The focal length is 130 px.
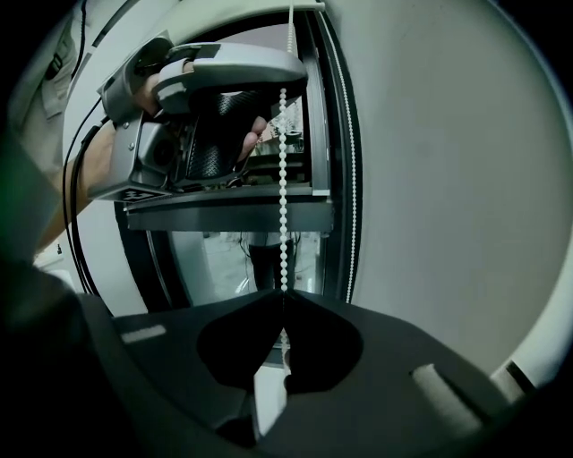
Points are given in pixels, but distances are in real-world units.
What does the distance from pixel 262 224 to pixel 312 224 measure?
10.3 cm

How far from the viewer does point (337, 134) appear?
0.664ft

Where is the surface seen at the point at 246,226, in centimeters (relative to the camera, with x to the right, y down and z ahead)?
(-9.0, 0.1, 28.8)

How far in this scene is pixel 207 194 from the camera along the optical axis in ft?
0.883

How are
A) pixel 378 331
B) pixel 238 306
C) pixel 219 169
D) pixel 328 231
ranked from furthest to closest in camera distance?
pixel 328 231 → pixel 219 169 → pixel 238 306 → pixel 378 331

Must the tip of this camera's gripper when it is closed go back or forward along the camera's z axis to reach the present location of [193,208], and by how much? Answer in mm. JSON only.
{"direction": "forward", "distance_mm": 185}

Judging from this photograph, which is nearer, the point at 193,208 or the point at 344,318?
the point at 344,318

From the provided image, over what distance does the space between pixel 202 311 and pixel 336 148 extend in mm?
283

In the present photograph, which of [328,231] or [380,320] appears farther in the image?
[328,231]

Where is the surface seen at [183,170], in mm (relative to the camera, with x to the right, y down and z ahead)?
(-87, -47, 92)

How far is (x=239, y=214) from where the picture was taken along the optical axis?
0.283 m

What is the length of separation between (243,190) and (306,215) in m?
0.136

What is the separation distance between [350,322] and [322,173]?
23.5 centimetres

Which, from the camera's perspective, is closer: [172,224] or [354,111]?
[354,111]

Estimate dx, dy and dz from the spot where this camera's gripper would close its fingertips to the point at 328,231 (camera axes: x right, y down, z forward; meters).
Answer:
(0.090, -0.043, 0.168)

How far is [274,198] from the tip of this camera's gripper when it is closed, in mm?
196

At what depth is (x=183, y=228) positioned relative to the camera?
0.308 metres

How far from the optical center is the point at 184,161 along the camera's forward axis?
0.298ft

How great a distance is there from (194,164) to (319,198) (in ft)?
0.714

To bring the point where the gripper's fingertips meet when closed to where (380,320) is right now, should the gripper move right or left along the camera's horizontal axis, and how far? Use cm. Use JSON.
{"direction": "right", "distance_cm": 5.2}

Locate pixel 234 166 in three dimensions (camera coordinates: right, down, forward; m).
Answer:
(-0.046, -0.050, 0.105)

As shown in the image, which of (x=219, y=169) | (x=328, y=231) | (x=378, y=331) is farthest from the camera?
(x=328, y=231)

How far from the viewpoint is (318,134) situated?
8.72 inches

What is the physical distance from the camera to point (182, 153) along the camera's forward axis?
8.9 cm

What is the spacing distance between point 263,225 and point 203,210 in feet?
0.501

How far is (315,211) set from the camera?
267 mm

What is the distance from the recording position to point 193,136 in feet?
0.283
